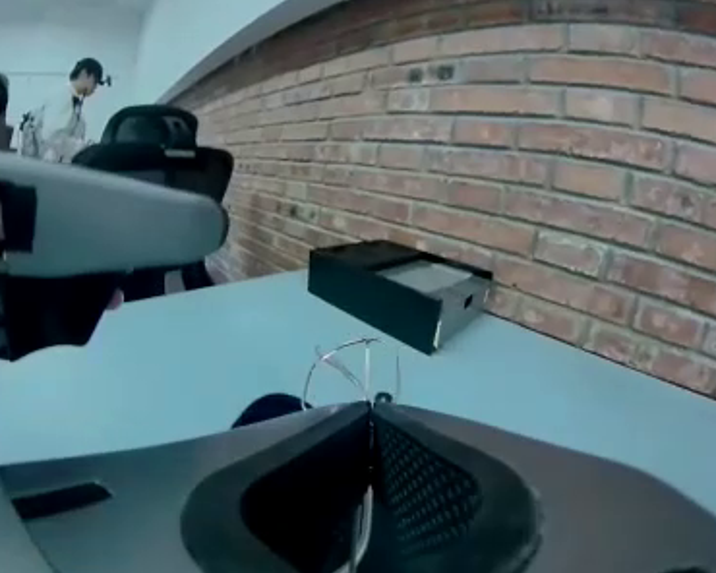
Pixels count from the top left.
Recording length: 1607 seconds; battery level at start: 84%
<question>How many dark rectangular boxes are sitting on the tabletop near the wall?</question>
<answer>Just one</answer>
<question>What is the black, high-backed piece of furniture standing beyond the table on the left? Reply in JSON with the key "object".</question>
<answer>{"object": "chair"}</answer>
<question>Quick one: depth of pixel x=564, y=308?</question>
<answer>41.6 cm</answer>
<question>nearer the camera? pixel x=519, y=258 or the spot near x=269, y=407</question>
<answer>The spot near x=269, y=407</answer>
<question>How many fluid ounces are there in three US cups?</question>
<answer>There are 24 US fluid ounces in three US cups.</answer>
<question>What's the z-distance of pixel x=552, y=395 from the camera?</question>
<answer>30.6 cm</answer>
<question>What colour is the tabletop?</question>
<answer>The tabletop is light blue.</answer>
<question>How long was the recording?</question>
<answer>The recording was 1607 seconds long.</answer>
